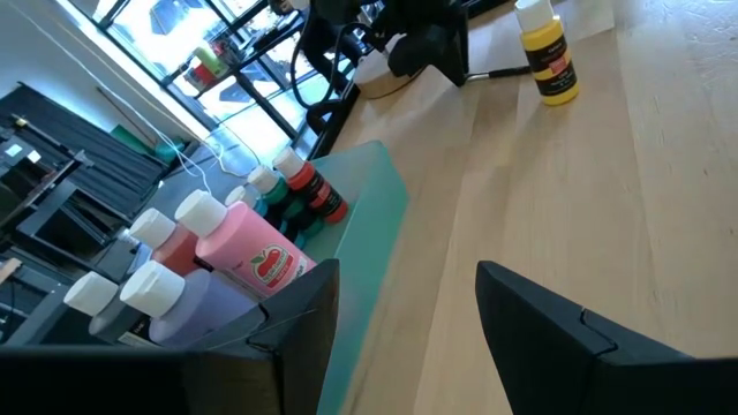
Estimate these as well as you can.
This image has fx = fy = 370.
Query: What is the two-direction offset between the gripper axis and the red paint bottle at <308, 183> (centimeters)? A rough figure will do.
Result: 8 cm to the left, 6 cm down.
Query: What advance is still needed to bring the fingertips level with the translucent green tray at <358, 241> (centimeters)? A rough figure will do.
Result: 19 cm.
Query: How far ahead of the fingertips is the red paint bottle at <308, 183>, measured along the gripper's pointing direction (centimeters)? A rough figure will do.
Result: 30 cm.
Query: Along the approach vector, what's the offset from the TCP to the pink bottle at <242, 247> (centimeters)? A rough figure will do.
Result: 14 cm.
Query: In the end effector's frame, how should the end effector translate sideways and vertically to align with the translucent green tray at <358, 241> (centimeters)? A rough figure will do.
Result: 2 cm to the left, 7 cm down.
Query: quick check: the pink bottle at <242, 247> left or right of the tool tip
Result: Left.
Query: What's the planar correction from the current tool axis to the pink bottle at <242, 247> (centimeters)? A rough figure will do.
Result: 10 cm to the left, 6 cm down.
